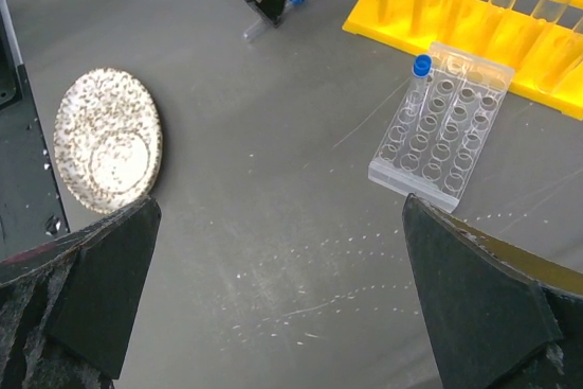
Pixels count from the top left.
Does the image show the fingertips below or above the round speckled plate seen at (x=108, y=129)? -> Below.
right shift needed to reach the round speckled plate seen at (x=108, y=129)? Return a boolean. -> False
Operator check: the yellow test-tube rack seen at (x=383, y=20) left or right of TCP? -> Right.
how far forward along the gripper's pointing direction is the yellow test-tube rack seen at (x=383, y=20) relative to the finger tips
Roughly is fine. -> 0.28m.
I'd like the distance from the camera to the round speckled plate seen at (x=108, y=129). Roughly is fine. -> 0.43m.
